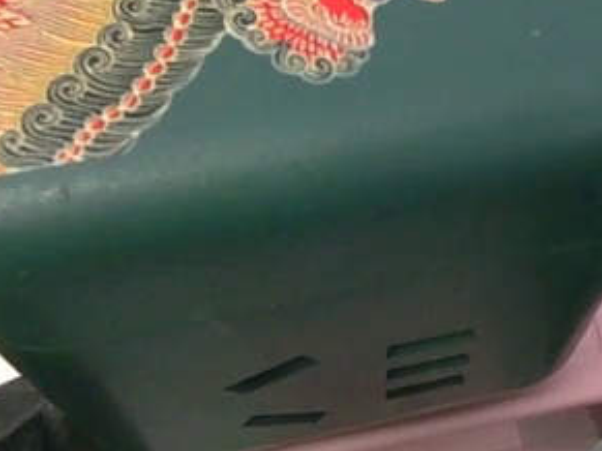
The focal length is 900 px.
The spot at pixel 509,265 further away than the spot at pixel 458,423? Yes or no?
no
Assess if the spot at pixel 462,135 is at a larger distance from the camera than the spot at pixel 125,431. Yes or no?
no
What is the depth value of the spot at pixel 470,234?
It's 0.06 metres away.
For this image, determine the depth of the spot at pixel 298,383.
Looks like 0.08 metres.
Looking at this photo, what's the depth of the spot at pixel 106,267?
It's about 0.06 metres away.
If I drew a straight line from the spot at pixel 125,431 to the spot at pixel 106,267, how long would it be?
The distance is about 0.03 metres.
